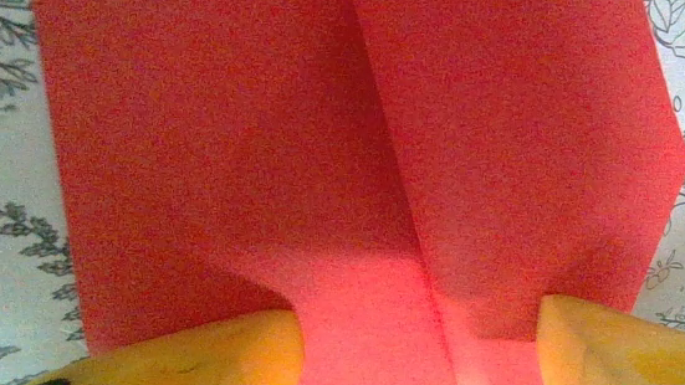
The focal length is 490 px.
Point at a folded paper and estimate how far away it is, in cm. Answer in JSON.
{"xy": [374, 96], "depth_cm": 7.9}
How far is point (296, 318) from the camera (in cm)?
8.7
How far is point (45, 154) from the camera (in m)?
0.064
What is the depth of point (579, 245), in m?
0.096
